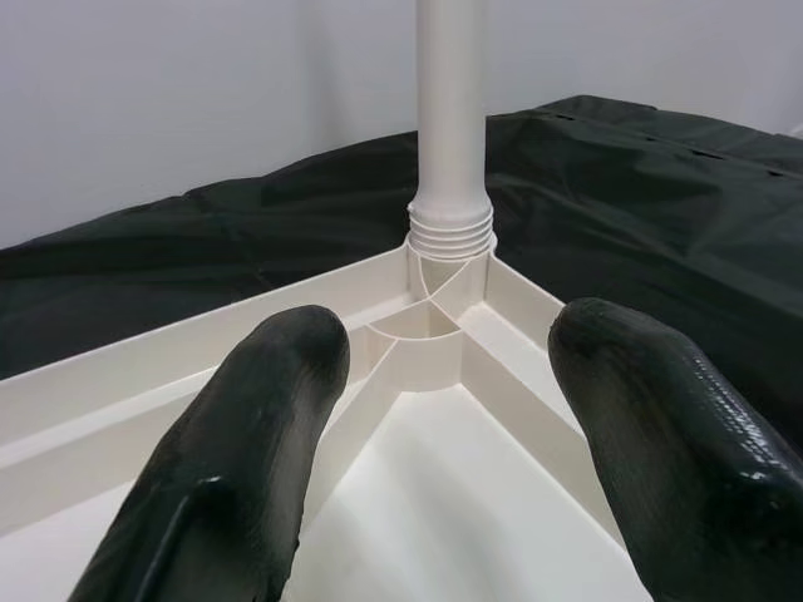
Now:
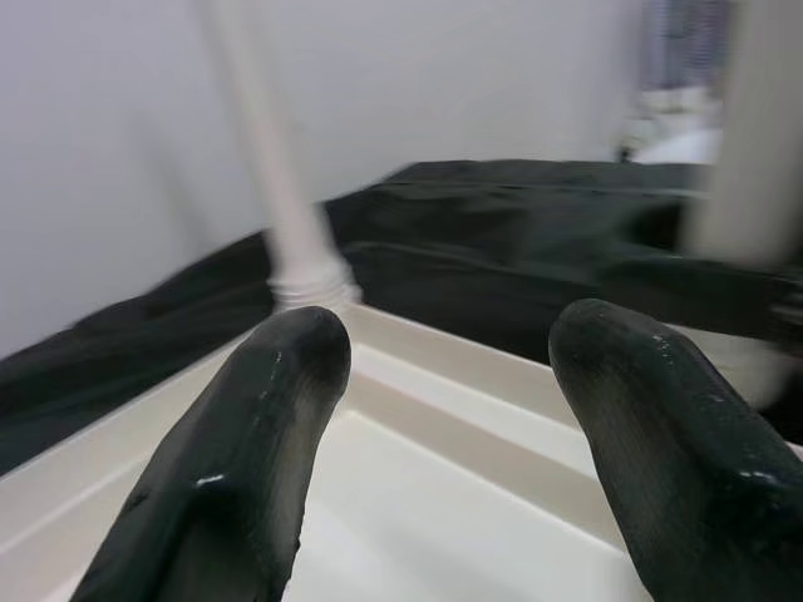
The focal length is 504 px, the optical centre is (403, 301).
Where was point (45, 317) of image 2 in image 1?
[162, 179]
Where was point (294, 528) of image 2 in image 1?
on the gripper
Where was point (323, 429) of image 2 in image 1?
on the gripper
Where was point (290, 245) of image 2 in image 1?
[438, 168]
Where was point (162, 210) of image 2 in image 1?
[301, 88]
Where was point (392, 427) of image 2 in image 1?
[502, 428]
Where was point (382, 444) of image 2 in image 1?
[485, 447]
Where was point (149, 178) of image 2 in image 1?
[296, 49]
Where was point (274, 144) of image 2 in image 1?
[454, 33]
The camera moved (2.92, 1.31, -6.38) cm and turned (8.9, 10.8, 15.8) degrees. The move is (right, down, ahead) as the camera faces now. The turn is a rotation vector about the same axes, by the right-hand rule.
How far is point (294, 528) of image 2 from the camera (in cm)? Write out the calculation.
Same point in image 1: it moves with the camera, so can't triangulate
Estimated depth ≈ 7.3 cm
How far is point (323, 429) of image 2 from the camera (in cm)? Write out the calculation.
Same point in image 1: it moves with the camera, so can't triangulate
Estimated depth ≈ 9.2 cm
